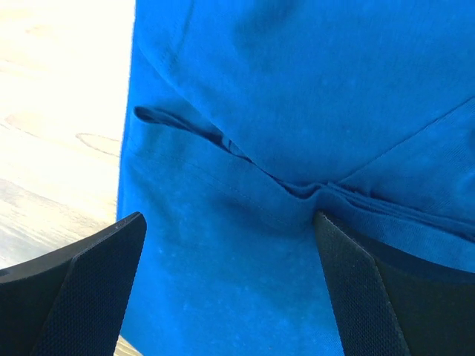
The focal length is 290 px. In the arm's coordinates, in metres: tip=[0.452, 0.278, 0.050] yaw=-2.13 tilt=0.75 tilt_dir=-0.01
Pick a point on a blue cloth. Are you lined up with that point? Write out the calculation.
Blue cloth: pixel (276, 110)
Spot straight below the gripper: (245, 205)
Gap right in the picture: about 0.018 m
Gap up in the picture: about 0.052 m
Picture right, in the arm's axes = (cos(yaw), sin(yaw)) = (cos(-2.13), sin(-2.13)) = (-0.531, -0.848)
Picture up, in the arm's axes = (-sin(yaw), cos(yaw)) = (0.848, -0.531)
Move = gap right * picture right + gap up * picture up = 0.018 * (-0.531, -0.848) + 0.052 * (0.848, -0.531) = (0.035, -0.043) m
New position = tip + move = (0.452, 0.278) + (0.035, -0.043) = (0.487, 0.235) m
Length of the move = sqrt(0.035^2 + (-0.043)^2) = 0.055 m
Lined up (within 0.02 m)? 0.055 >= 0.02, so no
